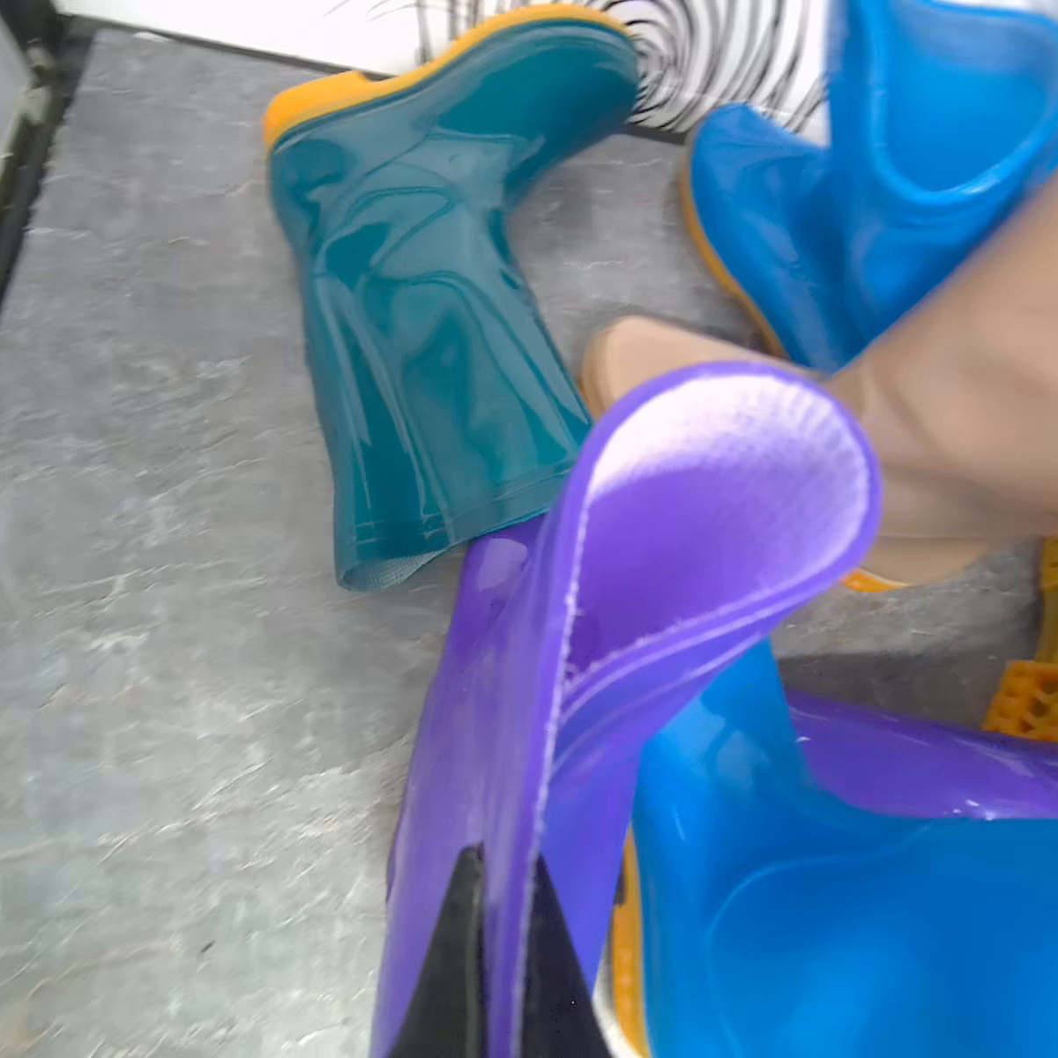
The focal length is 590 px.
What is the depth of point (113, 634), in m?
0.310
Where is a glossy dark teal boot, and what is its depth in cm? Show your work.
Pixel: (404, 163)
Edges: (441, 56), (521, 519)
Size in the image = √((521 − 441)² + (519 − 56)²) = 470 px
Actual size ≈ 25.8 cm
Depth = focal length × actual size ÷ size in the image = 590 × 25.8 ÷ 470 = 32.4 cm
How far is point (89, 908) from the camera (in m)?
0.279
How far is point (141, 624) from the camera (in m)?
0.313
